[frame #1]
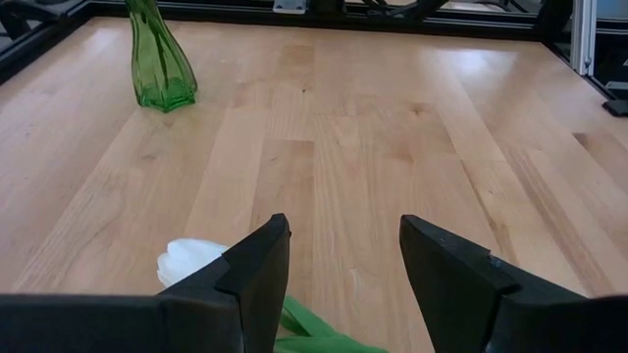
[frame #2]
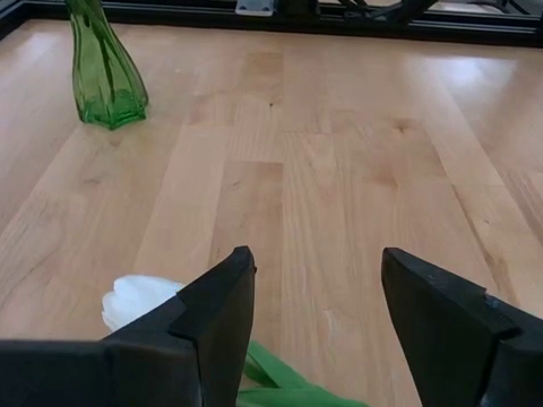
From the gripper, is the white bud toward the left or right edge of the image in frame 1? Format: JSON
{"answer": "left"}
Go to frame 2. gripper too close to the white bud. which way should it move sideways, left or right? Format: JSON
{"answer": "right"}
